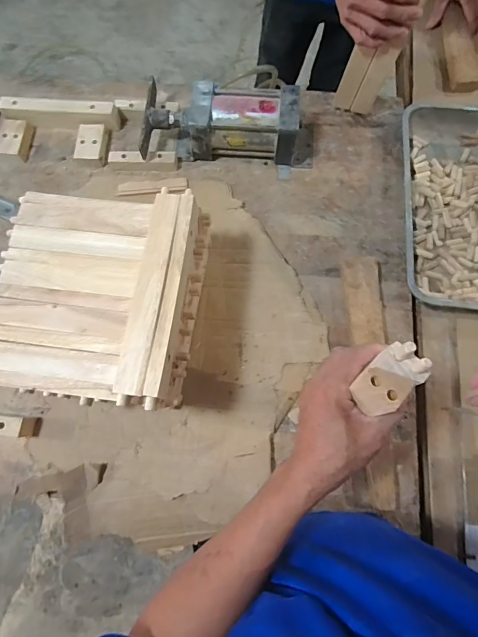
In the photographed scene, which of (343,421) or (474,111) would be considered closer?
(343,421)

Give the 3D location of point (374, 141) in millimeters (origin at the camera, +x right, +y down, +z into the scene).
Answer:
(256, -335, 724)

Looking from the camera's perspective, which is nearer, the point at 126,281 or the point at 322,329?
the point at 126,281

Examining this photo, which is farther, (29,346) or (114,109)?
(114,109)

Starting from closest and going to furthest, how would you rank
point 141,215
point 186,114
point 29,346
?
point 29,346, point 141,215, point 186,114

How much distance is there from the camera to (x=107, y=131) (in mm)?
710

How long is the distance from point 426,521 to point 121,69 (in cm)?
216.2

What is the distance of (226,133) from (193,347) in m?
0.370

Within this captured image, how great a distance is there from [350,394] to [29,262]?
16.74 inches

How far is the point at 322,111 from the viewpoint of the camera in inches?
29.02

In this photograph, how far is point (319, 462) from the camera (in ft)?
1.262

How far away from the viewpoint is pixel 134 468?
58.3 centimetres

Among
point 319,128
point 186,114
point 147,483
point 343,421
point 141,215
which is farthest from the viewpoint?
point 319,128

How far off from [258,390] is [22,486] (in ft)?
1.159

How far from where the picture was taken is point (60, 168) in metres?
0.710

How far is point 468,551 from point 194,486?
393mm

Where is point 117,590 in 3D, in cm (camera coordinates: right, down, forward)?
(-38.6, 85.1, 125.9)

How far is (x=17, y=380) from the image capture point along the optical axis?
462 mm

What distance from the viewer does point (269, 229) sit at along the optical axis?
698 millimetres

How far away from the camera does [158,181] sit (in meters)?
0.693

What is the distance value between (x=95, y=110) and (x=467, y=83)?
71.9 cm

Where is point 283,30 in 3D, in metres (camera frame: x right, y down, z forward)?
(0.112, -0.728, 0.943)

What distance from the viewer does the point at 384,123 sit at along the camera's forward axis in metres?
0.738
